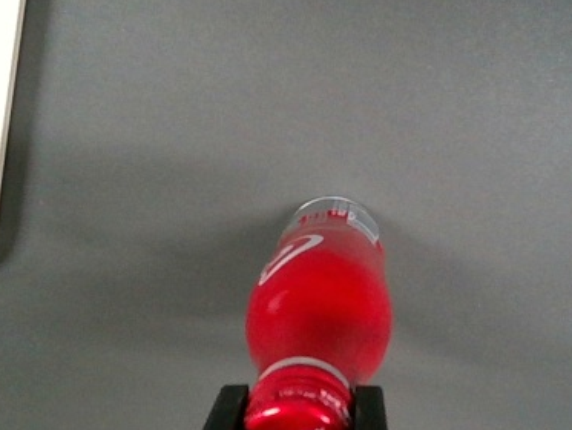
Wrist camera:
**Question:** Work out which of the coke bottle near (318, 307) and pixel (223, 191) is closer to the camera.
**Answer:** That would be the coke bottle near (318, 307).

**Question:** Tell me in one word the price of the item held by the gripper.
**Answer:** Unknown.

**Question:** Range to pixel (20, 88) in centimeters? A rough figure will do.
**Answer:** 31 cm or so.

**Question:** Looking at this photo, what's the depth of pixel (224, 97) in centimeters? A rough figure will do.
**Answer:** It's 30 cm away.

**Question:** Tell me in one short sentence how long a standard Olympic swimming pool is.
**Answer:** A standard Olympic swimming pool is 50 metres long.

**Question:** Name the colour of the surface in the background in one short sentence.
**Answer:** The surface is grey.

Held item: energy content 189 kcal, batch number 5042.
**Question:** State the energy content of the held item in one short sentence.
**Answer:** The held item's energy content is 189 kcal.

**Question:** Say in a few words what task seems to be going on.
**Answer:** Gripping an item by its top.

